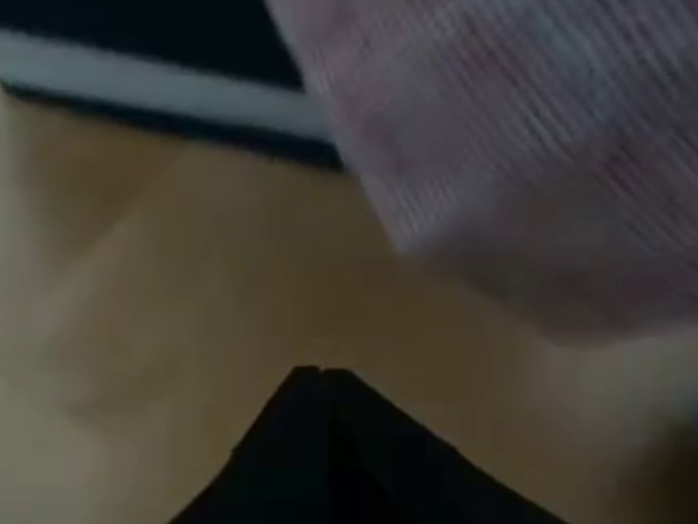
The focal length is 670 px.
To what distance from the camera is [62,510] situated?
141mm

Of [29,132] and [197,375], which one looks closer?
[197,375]

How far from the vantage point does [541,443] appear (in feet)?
0.54

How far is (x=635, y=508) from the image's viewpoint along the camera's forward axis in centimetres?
15.6

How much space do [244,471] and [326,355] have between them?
0.337 feet

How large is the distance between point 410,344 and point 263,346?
3.8 cm

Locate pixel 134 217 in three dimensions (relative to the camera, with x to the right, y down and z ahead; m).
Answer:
(-0.064, -0.013, 0.193)

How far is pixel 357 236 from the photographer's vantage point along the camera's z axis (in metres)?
0.20

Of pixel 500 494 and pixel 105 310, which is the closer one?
pixel 500 494

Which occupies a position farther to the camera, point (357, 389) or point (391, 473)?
point (357, 389)

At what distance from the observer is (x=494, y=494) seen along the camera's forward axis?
67 millimetres

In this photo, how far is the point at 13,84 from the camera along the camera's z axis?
8.52 inches

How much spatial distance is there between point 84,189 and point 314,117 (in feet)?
0.24

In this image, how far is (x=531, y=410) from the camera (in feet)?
0.55

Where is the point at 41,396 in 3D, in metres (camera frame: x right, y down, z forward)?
(-0.077, 0.034, 0.157)

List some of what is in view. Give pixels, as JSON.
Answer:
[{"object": "pink garment", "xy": [590, 97]}]

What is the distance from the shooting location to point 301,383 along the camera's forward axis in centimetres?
9.9

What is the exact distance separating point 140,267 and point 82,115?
7.0cm
